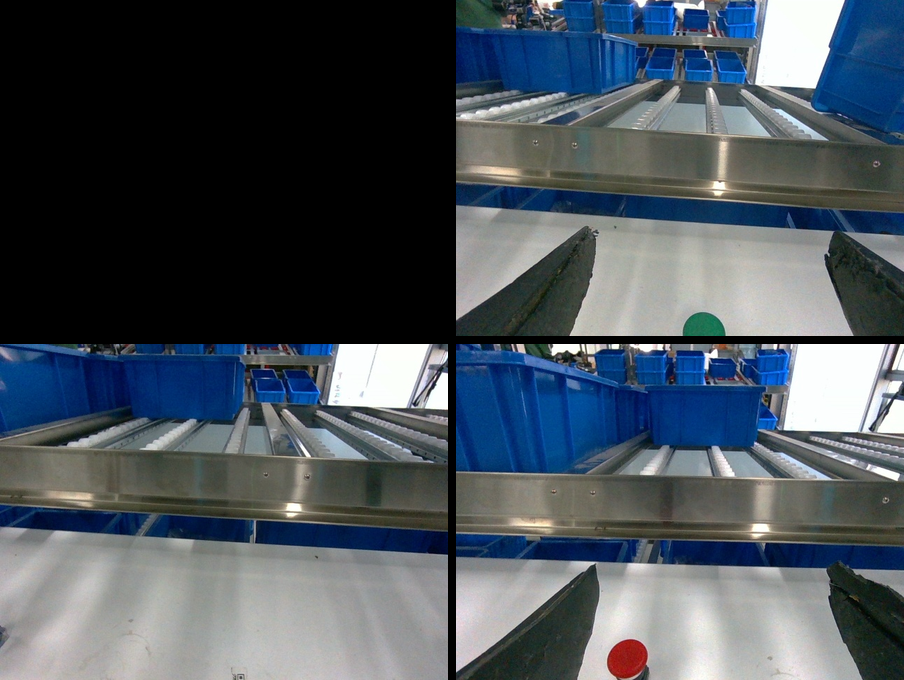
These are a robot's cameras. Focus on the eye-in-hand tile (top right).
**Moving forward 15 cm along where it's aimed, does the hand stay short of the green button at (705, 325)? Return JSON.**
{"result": false}

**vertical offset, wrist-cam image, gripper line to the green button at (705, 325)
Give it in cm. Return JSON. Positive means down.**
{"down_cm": 17.0}

